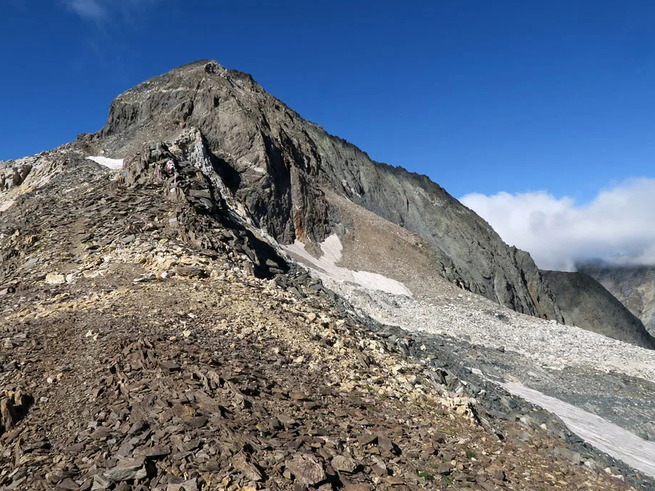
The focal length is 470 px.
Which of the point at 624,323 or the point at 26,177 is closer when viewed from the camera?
the point at 26,177

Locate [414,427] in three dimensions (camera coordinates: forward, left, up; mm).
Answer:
(8673, -1598, -3345)

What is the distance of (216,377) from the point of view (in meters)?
7.86

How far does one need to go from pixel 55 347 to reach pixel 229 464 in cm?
536

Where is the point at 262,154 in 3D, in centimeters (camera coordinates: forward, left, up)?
(3263, 454, 628)

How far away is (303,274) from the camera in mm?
20213

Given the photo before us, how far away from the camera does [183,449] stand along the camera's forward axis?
5.80 meters

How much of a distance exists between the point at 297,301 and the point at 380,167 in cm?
4911

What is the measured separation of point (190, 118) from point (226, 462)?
31.7m

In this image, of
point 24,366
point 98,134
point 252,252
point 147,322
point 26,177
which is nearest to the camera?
point 24,366

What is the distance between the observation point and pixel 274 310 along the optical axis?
12.0m

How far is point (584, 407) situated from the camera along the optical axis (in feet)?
55.2

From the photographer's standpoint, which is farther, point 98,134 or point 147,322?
point 98,134

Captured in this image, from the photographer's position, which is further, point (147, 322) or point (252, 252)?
point (252, 252)

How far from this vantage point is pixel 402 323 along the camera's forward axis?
2283 cm

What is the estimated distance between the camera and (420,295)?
98.9ft

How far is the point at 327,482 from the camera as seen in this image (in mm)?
5805

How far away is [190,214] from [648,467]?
49.0 feet

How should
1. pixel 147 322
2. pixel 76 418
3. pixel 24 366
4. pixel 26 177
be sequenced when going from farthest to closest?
pixel 26 177 > pixel 147 322 > pixel 24 366 > pixel 76 418

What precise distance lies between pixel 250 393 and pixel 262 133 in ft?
95.5

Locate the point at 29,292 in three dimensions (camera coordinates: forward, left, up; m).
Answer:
(12.81, 8.12, -1.29)

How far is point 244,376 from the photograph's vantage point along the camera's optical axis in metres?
8.30

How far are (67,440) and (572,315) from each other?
242ft
